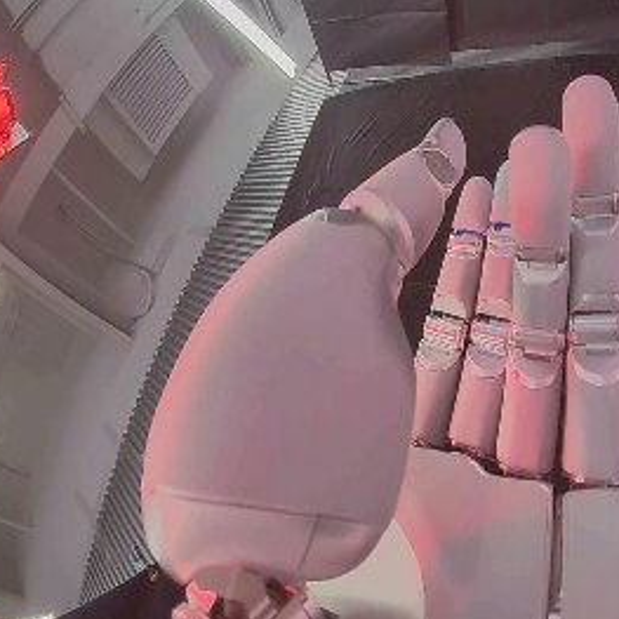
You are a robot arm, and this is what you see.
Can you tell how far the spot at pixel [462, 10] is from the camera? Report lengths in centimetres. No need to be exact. Estimated at 87 cm.
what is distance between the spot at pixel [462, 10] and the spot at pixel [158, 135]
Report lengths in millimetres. ~1671 mm
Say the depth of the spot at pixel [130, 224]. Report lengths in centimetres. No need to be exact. 164 cm, roughly.
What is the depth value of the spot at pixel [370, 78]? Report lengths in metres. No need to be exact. 1.30 m.
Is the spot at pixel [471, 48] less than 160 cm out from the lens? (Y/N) Y
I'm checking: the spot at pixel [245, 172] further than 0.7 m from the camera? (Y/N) Y
